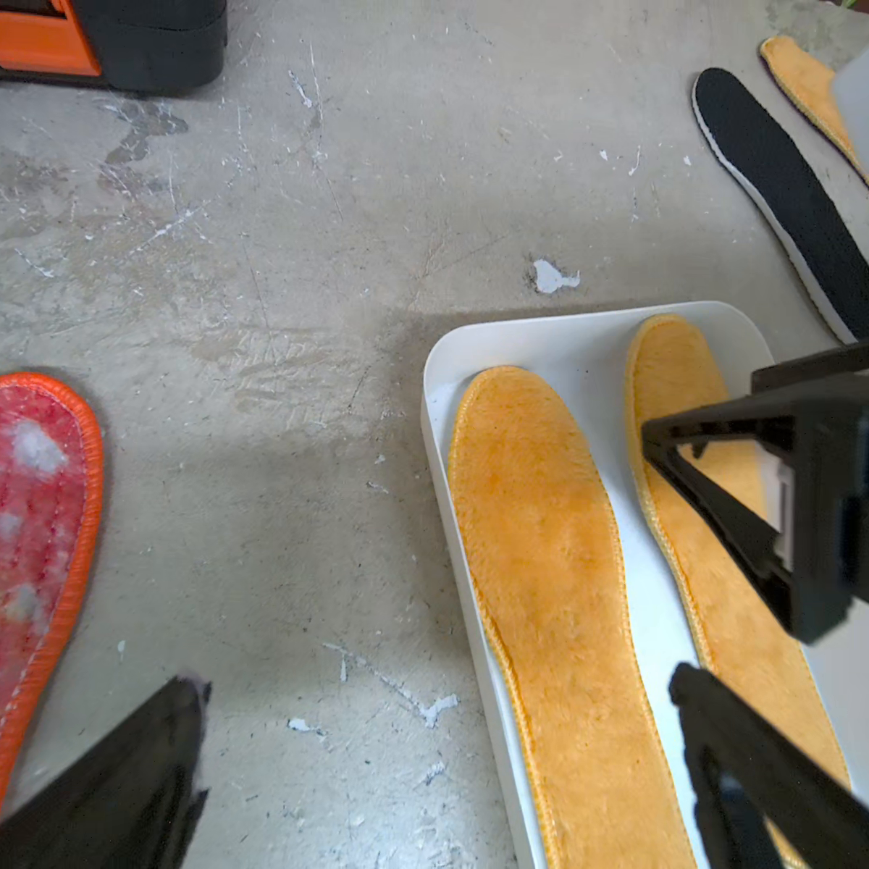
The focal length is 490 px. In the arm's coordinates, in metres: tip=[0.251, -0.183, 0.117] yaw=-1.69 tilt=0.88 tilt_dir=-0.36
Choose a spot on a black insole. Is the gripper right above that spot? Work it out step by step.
Black insole: pixel (755, 143)
Where the gripper would land: (375, 669)
Offset right in the image ~ 0.269 m
Offset up in the image ~ 0.333 m
Image right, in the arm's axes = (cos(yaw), sin(yaw)) = (cos(-1.69), sin(-1.69)) = (-0.119, -0.993)
Image up, in the arm's axes = (-sin(yaw), cos(yaw)) = (0.993, -0.119)
Move = offset right * image right + offset up * image up = 0.269 * (-0.119, -0.993) + 0.333 * (0.993, -0.119) = (0.299, -0.307) m
Target = tip + move = (0.251, -0.183) + (0.299, -0.307) = (0.550, -0.490) m
Distance to move = sqrt(0.299**2 + (-0.307)**2) = 0.429 m
Lined up (within 0.02 m)? 0.429 >= 0.02, so no
